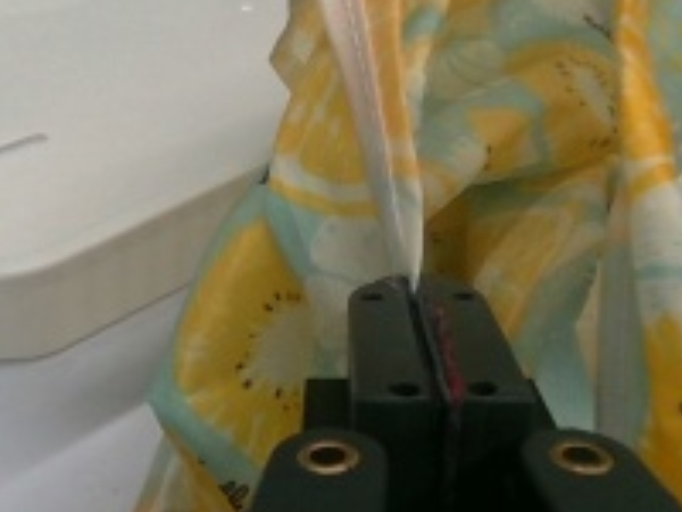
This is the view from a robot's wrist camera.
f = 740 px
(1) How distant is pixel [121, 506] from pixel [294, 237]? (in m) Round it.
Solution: roughly 0.08 metres
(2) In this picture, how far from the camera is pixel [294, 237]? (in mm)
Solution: Close to 119 millimetres.
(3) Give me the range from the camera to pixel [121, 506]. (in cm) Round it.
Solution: The depth is 15 centimetres.
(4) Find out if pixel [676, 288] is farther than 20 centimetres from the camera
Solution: no
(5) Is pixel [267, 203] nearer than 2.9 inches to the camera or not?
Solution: no
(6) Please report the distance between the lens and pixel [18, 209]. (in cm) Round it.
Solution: Approximately 20 centimetres.
